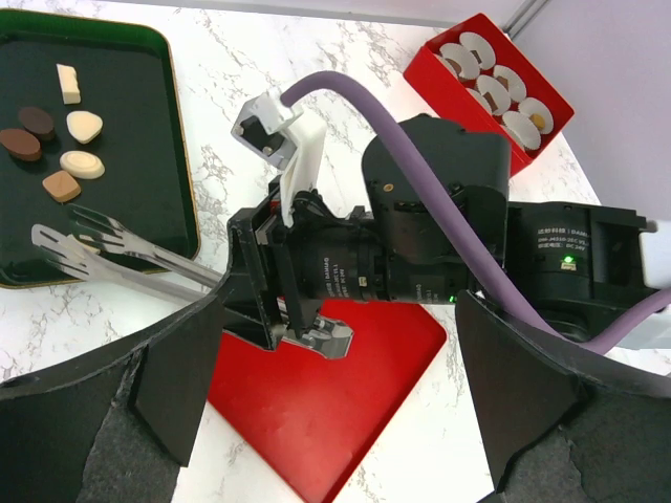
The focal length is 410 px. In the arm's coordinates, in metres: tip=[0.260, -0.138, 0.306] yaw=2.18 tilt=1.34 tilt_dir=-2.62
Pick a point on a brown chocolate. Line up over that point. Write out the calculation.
Brown chocolate: pixel (19, 141)
Spot straight below the gripper: (231, 394)
Gap right in the image ≈ -0.228 m
Gap up in the image ≈ 0.218 m
Image right, in the arm's axes = (cos(yaw), sin(yaw)) = (cos(2.18), sin(2.18)) = (-0.572, 0.820)
Image up, in the arm's axes = (-sin(yaw), cos(yaw)) = (-0.820, -0.572)
Move = gap right × image right + gap up × image up = -0.228 × (-0.572, 0.820) + 0.218 × (-0.820, -0.572) = (-0.048, -0.312) m
Goal = tip + move = (0.260, -0.138) + (-0.048, -0.312) = (0.212, -0.450) m
Distance to move = √((-0.048)² + (-0.312)²) = 0.316 m
Lined up to begin with (within 0.02 m)? 0.316 ≥ 0.02, so no
